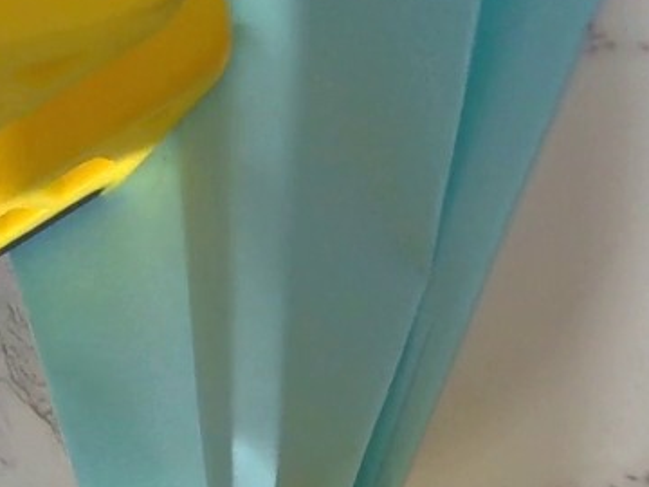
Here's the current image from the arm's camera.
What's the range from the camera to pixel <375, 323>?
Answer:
8.1 centimetres
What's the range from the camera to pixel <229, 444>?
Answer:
9.3 centimetres
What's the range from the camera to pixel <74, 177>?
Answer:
9.0 centimetres
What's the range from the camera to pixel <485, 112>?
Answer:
7.5 centimetres
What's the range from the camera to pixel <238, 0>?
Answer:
8.8 centimetres
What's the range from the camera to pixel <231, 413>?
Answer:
9.2 centimetres
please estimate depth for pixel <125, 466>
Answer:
10.7 centimetres
